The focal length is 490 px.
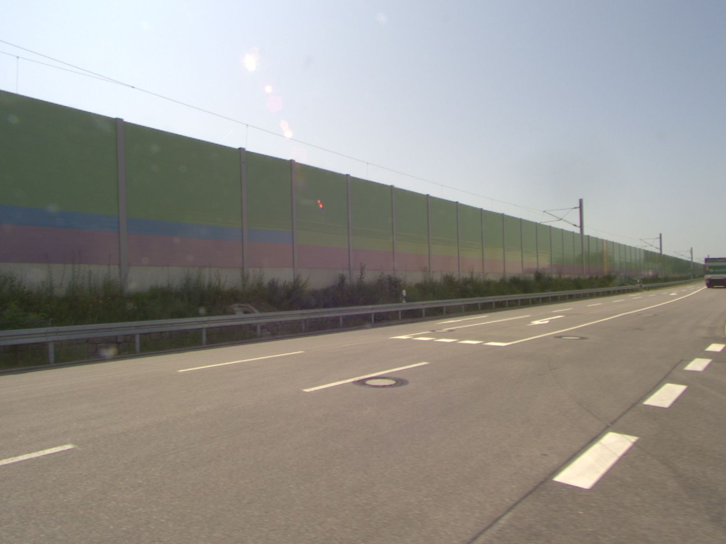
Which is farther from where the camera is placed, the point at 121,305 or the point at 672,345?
the point at 121,305

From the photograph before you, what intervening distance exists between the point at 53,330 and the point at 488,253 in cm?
3062

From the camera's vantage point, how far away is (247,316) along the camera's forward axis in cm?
1516

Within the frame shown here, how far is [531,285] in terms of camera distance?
3784cm

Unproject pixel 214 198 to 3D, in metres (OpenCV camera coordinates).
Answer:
(-5.62, -2.66, 18.21)

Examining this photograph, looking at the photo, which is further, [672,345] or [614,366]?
[672,345]

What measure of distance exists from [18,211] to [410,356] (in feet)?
37.8

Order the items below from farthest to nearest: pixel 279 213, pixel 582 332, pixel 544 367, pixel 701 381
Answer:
pixel 279 213 → pixel 582 332 → pixel 544 367 → pixel 701 381

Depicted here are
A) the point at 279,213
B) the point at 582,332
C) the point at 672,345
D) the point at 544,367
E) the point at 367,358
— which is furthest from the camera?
the point at 279,213

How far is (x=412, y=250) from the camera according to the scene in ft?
94.0

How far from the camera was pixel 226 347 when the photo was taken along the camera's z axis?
13279 millimetres

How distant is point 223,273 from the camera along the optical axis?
18.4m

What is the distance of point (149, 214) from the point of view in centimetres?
1621

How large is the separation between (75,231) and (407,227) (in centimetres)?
1780

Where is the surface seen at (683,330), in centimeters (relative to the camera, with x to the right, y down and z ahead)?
(998, 176, 1534)

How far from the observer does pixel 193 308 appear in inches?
635

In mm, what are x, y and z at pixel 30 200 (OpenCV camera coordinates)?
(-9359, -1947, 13518)

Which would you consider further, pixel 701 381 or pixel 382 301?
pixel 382 301

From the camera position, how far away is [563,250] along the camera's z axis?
50586 mm

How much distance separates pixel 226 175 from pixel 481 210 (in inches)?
878

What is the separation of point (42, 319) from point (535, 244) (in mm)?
40152

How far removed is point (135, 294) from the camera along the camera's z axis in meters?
15.5

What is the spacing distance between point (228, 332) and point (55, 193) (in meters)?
6.39
